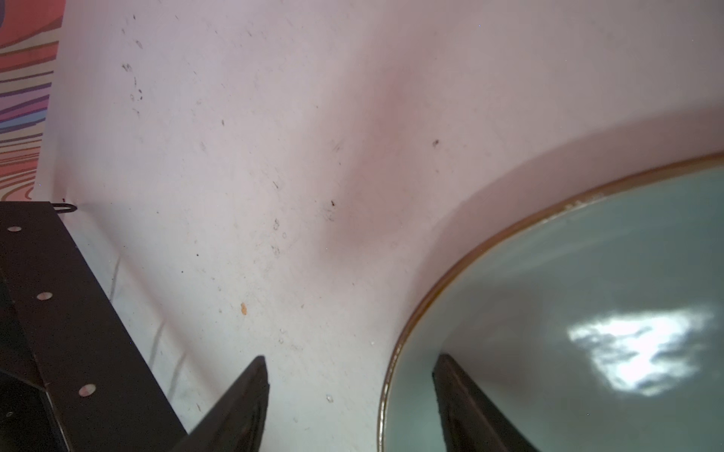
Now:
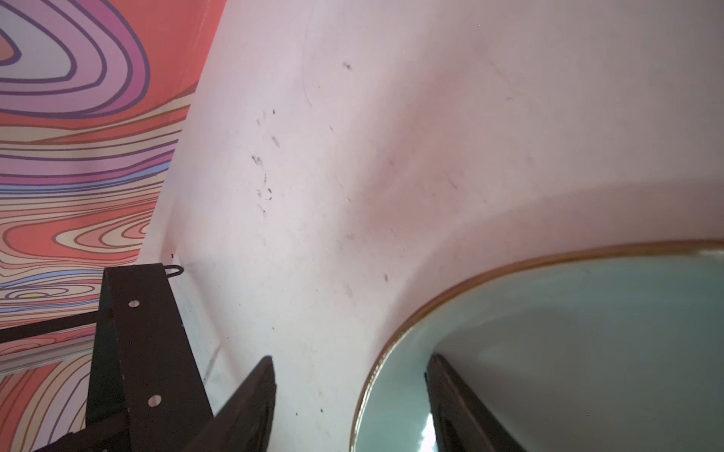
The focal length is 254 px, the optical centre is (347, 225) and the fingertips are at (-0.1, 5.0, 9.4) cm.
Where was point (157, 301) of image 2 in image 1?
[46, 234]
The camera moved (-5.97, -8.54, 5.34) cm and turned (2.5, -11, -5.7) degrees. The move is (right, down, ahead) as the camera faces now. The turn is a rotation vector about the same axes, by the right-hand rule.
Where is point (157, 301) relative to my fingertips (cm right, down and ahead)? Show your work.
In image 1: (46, 234)
Lens distortion: small
With the camera's turn undone = (46, 234) rotated by (-2.5, 11, 5.7) degrees = (142, 220)
Parallax in y = 220 - 301 = -81 px
Pixels from centre = 220 - 225 = -5 px
Depth = (focal length × move down - pixels from centre × move ahead) / parallax = (254 × (-8.54) - (-5) × 5.34) / (-81) = (-2169.16 - (-26.7)) / (-81) = -2142.46 / (-81) = 26.5 cm
Right of the camera ≈ -19.8 cm
Down from the camera ≈ 7.4 cm
Offset = (right, down, depth) - fingertips = (-19.8, 7.4, 26.5) - (-0.1, 5.0, 9.4) = (-19.7, 2.4, 17.1) cm
Between the fingers? no
